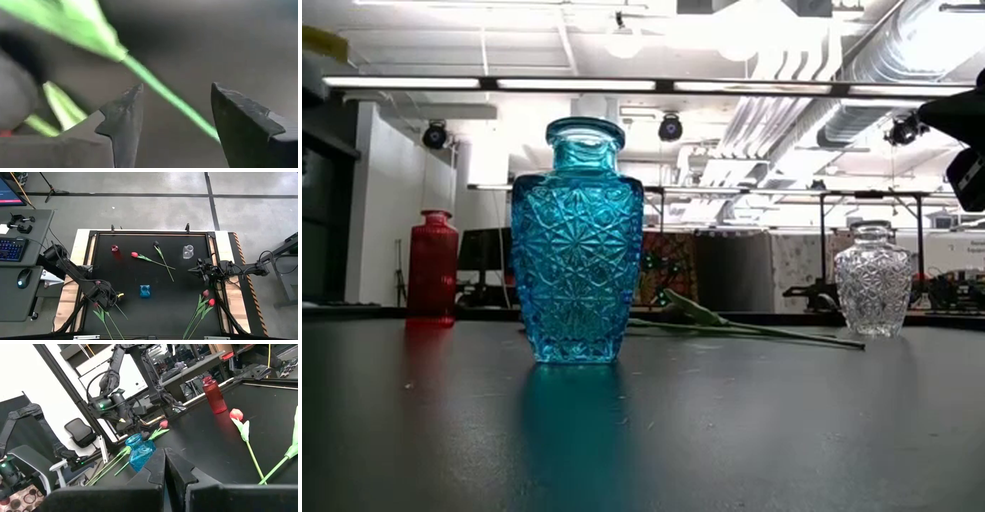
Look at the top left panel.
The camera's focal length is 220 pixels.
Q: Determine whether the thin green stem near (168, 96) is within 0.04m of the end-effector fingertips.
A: no
